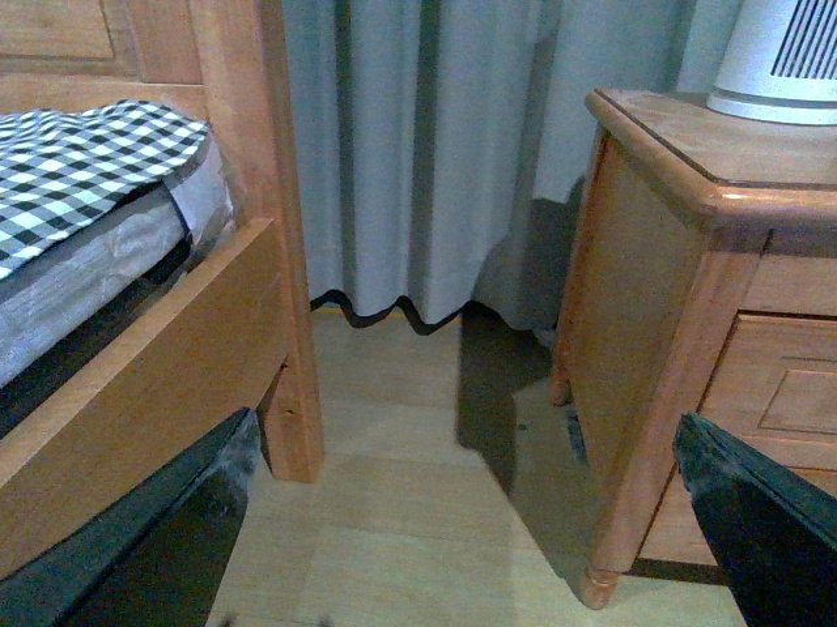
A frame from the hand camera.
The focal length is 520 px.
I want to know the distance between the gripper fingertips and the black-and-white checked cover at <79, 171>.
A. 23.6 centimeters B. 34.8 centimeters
B
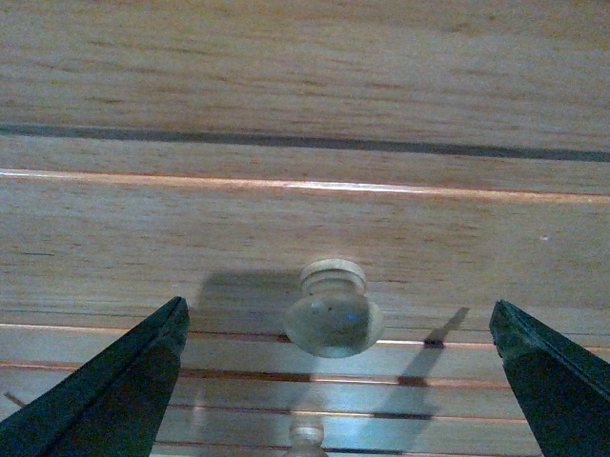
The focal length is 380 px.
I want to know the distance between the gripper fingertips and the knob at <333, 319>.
1.6 centimeters
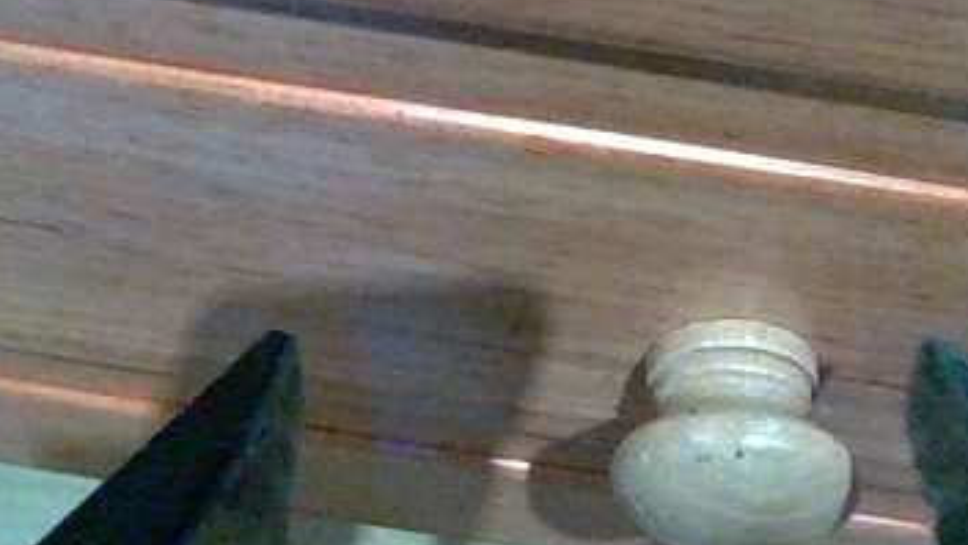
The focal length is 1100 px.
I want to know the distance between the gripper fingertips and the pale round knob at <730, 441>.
1.4 centimeters
